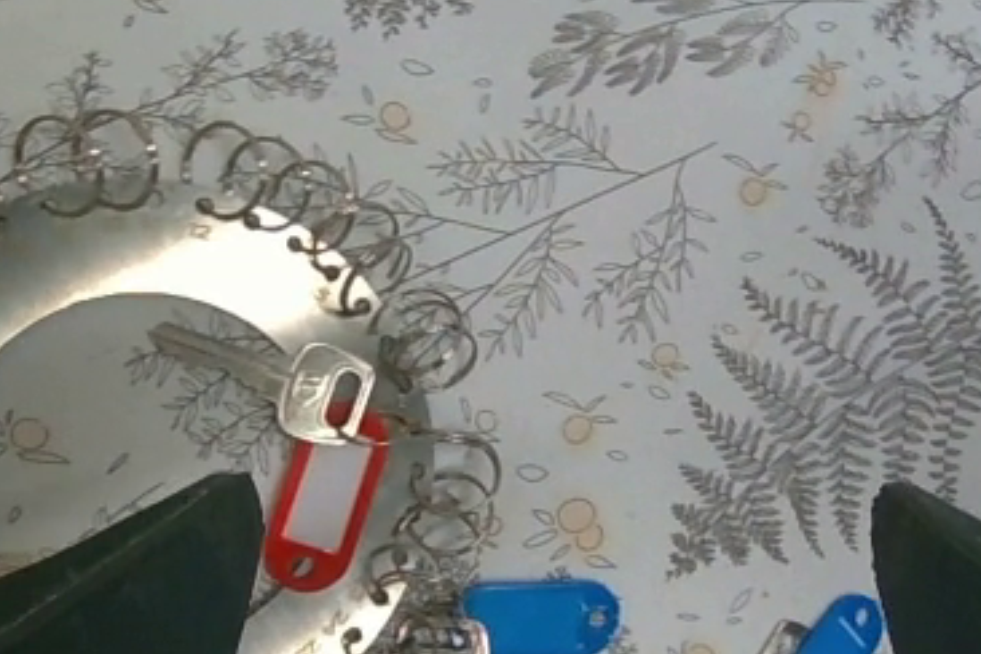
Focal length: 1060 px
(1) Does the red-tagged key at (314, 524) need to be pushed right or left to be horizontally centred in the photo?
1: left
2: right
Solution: 2
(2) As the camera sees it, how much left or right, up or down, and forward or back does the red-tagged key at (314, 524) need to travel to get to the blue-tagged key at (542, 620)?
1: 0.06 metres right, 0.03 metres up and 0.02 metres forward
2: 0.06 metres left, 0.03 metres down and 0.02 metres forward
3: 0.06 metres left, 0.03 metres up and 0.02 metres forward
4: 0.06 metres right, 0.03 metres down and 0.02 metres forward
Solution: 4
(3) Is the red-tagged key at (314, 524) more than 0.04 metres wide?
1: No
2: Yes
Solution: 1
